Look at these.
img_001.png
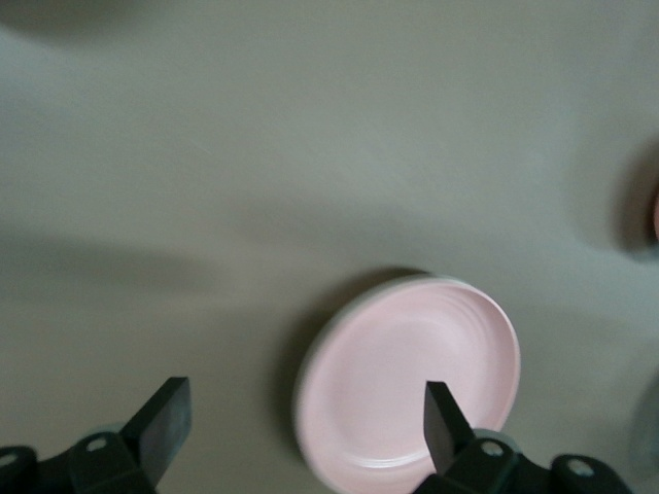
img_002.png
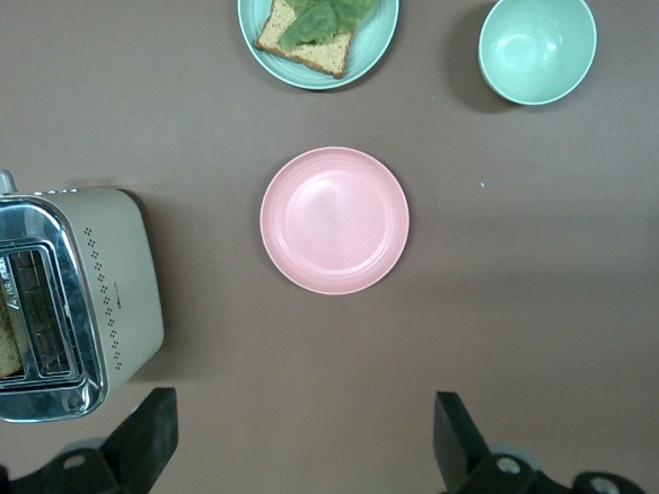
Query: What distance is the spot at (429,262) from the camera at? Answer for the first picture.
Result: The camera is 0.323 metres from the spot at (429,262).
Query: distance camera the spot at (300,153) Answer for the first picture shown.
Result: 0.269 metres or so.
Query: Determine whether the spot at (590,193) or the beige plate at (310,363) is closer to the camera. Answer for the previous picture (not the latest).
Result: The beige plate at (310,363) is nearer the lens.
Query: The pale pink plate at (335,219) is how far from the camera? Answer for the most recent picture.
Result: Estimated at 0.599 metres.
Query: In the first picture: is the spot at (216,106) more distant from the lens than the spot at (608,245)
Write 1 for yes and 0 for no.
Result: 0
